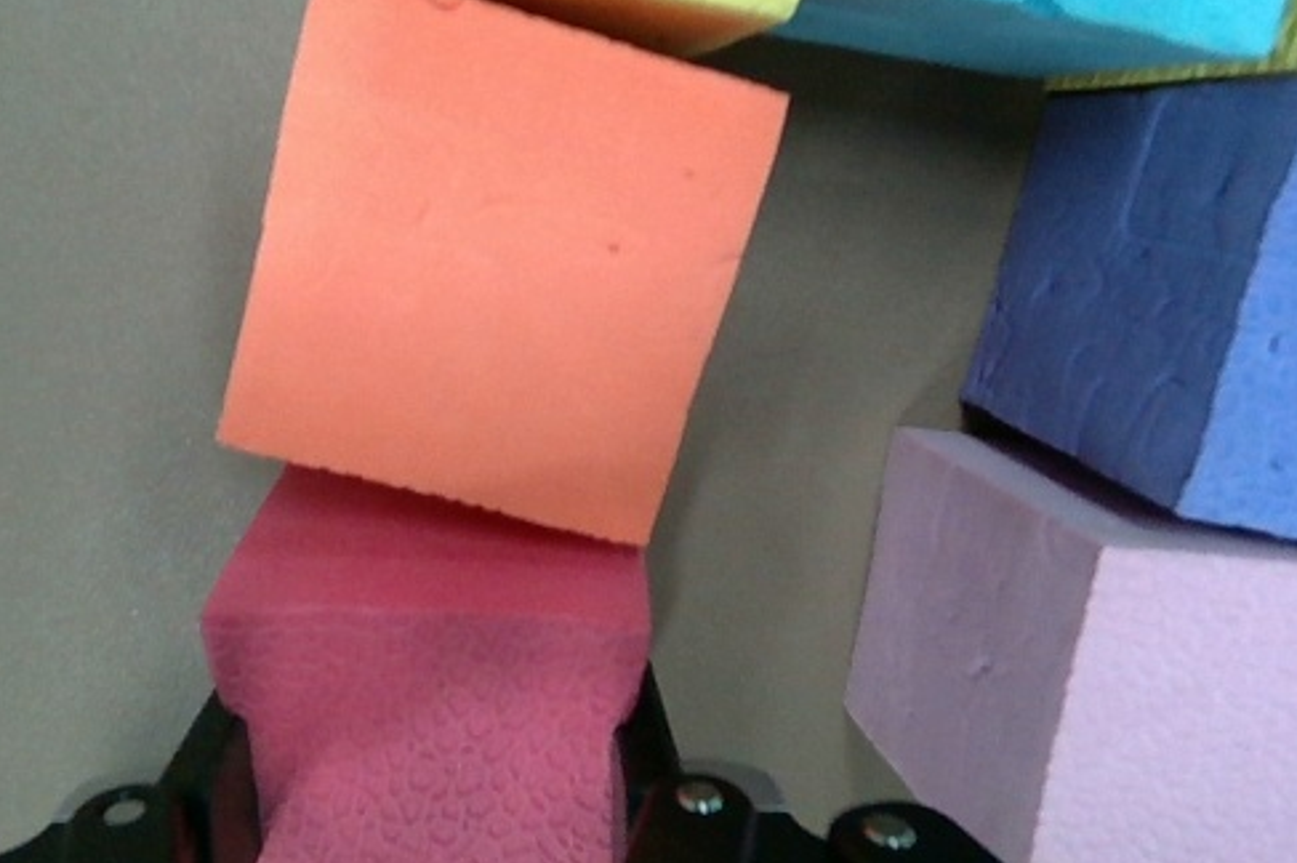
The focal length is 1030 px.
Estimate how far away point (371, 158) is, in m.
0.124
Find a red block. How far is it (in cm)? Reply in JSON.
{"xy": [422, 752], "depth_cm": 13.0}
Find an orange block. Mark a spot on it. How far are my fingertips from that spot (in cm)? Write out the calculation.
Where the fingertips would meet: at (439, 704), depth ≈ 16.4 cm
Orange block: at (502, 270), depth ≈ 12.8 cm
Forward = object depth − fingertip depth = 12.8 − 16.4 = -3.6 cm
Right of the fingertips ≈ 1.0 cm
Down from the fingertips ≈ -6.7 cm
Total distance = √(forward² + right² + down²) = √((-3.6)² + 1.0² + (-6.7)²) = 7.7 cm
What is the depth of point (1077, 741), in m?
0.144
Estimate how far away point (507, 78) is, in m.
0.123
